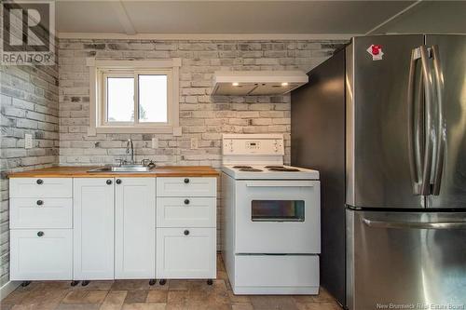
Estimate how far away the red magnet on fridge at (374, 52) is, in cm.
175.1
